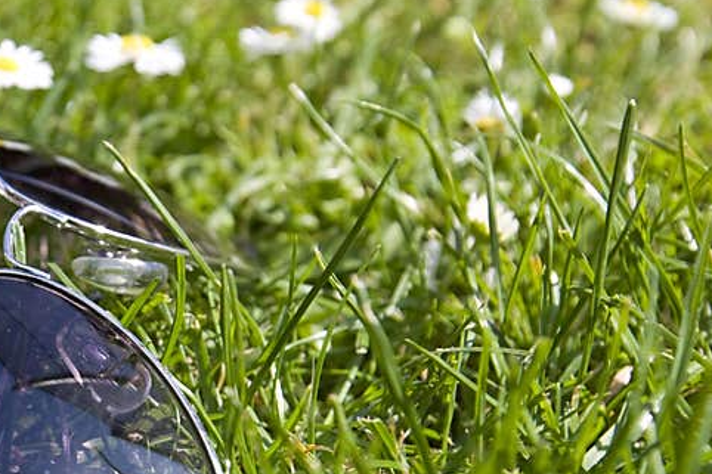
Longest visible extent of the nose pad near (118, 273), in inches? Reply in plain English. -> The longest visible dimension of the nose pad near (118, 273) is 0.6 inches.
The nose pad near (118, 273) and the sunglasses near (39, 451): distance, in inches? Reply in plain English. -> Taking depth into account, the nose pad near (118, 273) and the sunglasses near (39, 451) are 2.0 inches apart.
